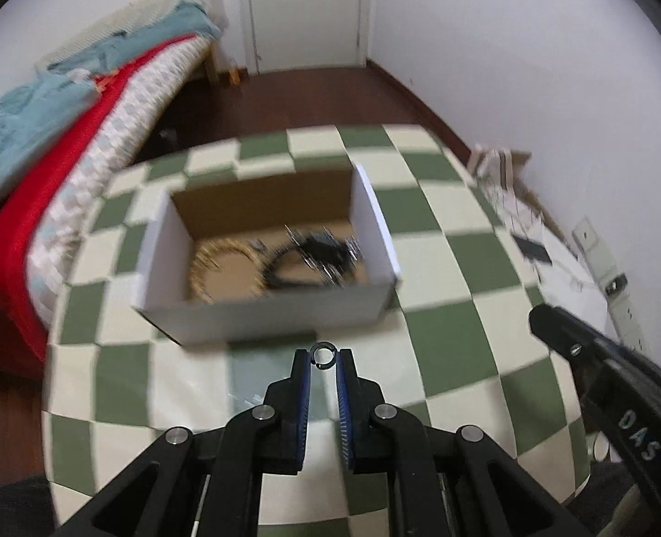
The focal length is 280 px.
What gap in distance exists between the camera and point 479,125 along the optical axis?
0.93 meters

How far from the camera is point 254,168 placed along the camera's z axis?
0.34m

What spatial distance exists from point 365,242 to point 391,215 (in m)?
0.07

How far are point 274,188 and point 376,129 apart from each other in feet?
0.82

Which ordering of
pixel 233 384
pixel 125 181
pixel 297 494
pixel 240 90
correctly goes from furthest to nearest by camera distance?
pixel 240 90 > pixel 125 181 > pixel 233 384 > pixel 297 494

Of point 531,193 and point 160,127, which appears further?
point 160,127

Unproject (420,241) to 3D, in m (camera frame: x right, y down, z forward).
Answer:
(0.092, -0.028, 0.277)

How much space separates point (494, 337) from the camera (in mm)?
221

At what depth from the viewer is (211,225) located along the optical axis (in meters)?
0.26

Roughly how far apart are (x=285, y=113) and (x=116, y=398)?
144.4 cm

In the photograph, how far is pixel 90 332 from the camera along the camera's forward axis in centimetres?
20.5

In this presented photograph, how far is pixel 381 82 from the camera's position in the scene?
5.340ft

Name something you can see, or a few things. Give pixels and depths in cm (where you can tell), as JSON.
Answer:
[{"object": "green-and-cream checked table", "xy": [447, 265], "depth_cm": 26.2}, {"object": "gold beaded bracelet", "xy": [208, 265]}, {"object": "small dark ring", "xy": [323, 355]}, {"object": "open cardboard box", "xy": [263, 313], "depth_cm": 18.0}]

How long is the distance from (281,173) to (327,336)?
0.14m

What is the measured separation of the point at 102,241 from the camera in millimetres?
270

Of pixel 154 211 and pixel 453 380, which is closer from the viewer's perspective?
pixel 453 380

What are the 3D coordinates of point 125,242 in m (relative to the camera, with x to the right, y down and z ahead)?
(-0.241, -0.034, 0.268)

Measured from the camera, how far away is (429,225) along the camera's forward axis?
29.0cm
